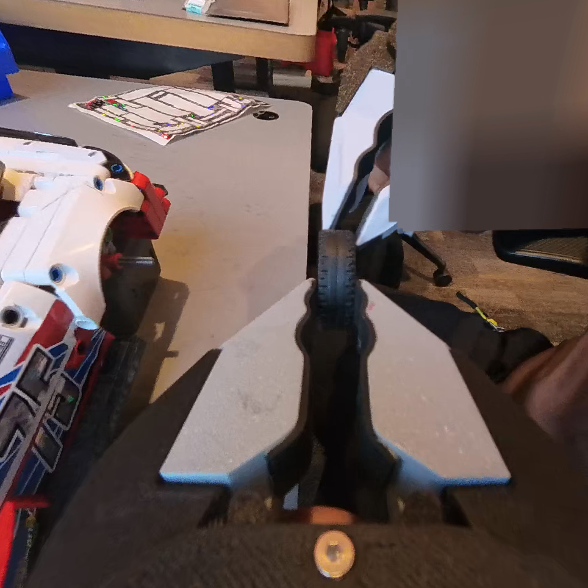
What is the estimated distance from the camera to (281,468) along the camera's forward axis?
0.07 metres

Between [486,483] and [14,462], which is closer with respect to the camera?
[486,483]

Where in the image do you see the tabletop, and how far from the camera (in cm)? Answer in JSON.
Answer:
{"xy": [235, 190], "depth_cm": 34.7}

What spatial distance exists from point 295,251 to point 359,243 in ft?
0.43

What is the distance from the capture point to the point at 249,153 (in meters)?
0.41

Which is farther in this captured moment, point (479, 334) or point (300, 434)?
point (479, 334)

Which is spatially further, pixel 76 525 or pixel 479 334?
pixel 479 334

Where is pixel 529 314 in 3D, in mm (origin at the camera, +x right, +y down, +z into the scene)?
(886, 76, 1157)

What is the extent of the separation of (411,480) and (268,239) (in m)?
0.25

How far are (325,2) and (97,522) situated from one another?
4284 mm

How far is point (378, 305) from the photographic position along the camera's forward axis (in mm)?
111

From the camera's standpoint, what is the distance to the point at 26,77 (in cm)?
54.1

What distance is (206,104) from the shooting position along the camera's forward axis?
0.50 meters

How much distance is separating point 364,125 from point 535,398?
188 mm

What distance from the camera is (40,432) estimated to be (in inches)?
4.91

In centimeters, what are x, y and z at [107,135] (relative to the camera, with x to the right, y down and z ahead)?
(-19.8, -17.2, 42.2)

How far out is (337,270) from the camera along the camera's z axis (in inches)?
4.94

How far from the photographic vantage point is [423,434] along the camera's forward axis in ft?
0.22

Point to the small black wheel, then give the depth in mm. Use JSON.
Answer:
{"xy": [336, 274], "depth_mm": 126}
